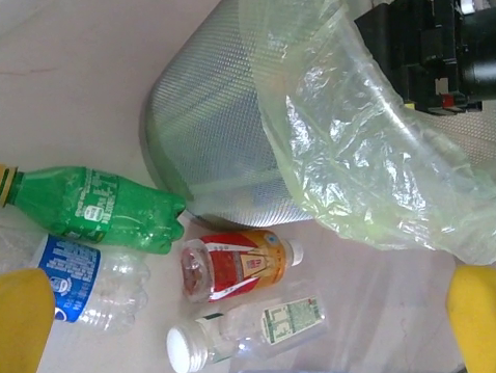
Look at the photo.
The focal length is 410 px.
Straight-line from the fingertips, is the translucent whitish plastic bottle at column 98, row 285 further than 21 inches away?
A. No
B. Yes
A.
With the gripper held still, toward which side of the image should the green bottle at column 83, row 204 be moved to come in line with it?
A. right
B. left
A.
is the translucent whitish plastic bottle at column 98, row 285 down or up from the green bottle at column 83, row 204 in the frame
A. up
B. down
B.
